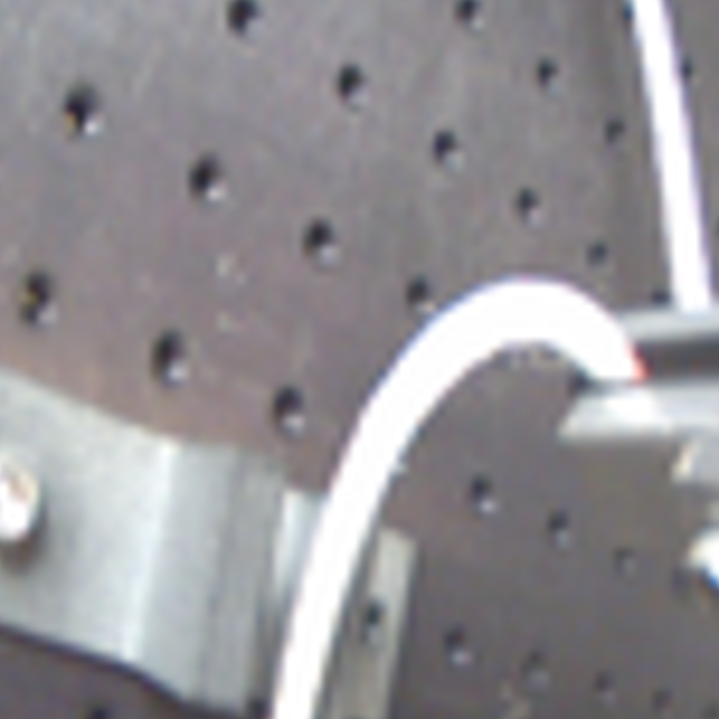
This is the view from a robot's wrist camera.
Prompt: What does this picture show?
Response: A blurry close-up of a dark surface dotted with rows of holes, with a curved white cable or tube and some silvery metal parts in front of it.

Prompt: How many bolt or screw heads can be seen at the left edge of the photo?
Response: Just one

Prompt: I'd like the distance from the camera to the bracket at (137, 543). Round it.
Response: 6 in, roughly.

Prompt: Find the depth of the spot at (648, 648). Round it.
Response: Looks like 9 in.

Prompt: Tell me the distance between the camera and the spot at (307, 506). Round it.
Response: Around 7 in.

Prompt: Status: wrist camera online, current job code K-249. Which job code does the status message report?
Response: K-249

